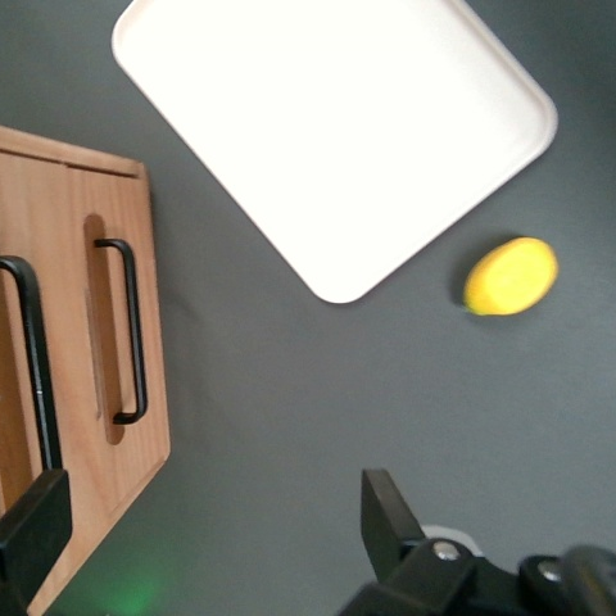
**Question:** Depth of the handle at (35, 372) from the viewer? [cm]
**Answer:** 30 cm.

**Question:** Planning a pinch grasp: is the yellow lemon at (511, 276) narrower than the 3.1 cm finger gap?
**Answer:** No.

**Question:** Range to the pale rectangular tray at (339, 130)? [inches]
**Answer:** 19 in.

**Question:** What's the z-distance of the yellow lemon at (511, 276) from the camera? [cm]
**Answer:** 44 cm.

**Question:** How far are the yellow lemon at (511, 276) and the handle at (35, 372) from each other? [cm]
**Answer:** 40 cm.

